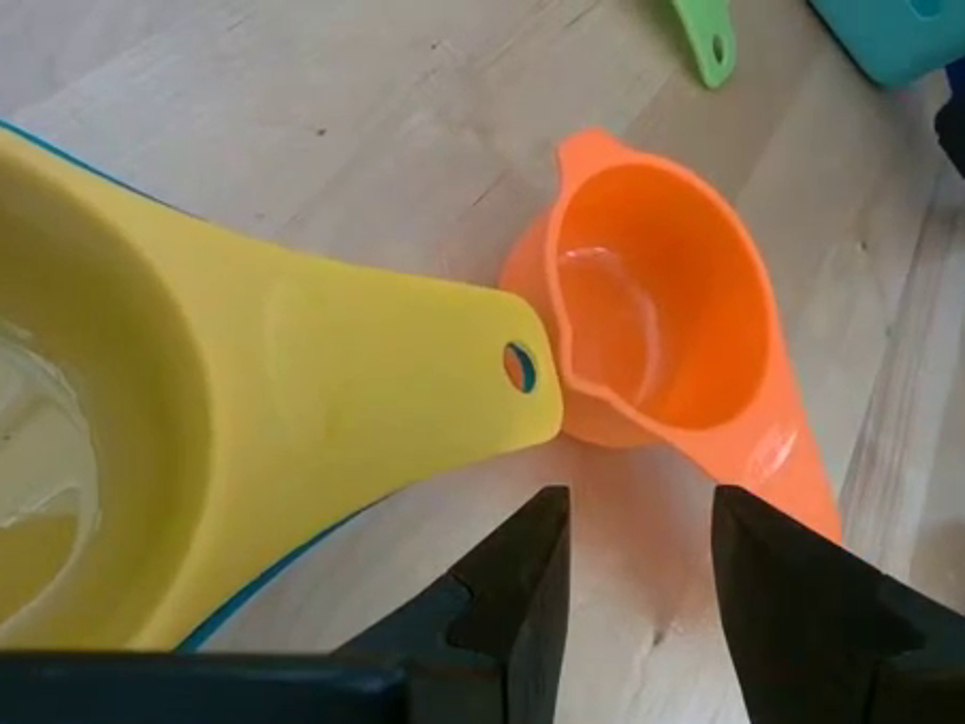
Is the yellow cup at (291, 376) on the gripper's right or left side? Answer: left
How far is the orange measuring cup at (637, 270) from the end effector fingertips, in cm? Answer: 10.7
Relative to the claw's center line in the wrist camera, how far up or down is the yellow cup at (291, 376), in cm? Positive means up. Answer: 2.6
